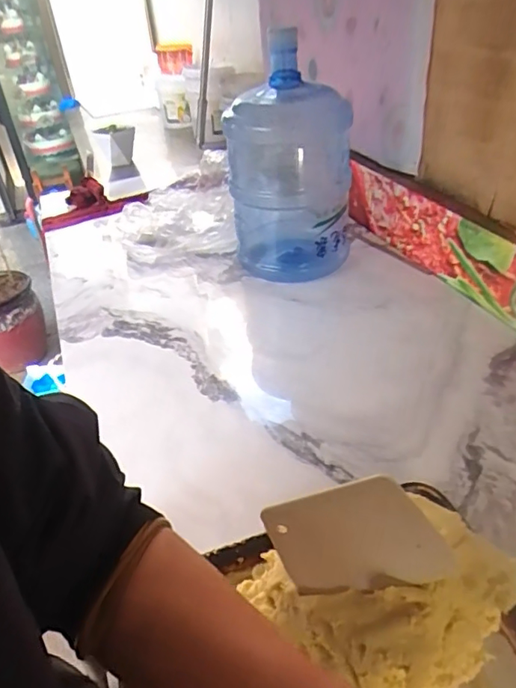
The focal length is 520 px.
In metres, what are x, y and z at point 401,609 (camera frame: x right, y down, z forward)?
(0.103, 0.190, 0.373)

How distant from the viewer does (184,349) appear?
1.03 metres

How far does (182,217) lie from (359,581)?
1.19m

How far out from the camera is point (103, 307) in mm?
1181

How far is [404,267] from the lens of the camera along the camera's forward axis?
1.24 m

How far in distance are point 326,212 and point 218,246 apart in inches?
13.49

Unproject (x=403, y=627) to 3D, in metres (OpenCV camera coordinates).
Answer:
(0.102, 0.199, 0.367)

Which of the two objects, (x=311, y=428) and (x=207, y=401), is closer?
(x=311, y=428)

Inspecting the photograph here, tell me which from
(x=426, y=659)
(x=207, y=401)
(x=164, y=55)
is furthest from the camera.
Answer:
(x=164, y=55)

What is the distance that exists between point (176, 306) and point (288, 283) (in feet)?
0.84

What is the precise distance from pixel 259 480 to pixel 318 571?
1.141ft

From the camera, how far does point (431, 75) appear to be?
1.02 metres

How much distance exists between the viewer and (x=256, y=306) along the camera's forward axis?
3.843ft

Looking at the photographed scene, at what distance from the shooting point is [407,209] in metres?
1.22

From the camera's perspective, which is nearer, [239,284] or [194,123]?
[239,284]

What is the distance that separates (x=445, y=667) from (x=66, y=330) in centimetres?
94.3

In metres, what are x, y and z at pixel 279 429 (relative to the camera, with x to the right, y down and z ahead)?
(0.034, 0.135, 0.824)

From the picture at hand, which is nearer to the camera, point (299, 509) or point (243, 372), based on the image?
point (299, 509)

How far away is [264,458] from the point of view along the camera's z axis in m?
0.78

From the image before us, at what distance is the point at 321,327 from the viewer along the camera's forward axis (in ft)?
3.44

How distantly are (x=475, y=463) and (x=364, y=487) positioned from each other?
1.501ft

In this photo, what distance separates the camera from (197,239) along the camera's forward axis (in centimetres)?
136.9

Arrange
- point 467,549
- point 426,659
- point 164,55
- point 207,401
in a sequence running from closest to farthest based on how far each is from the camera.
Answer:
point 426,659, point 467,549, point 207,401, point 164,55
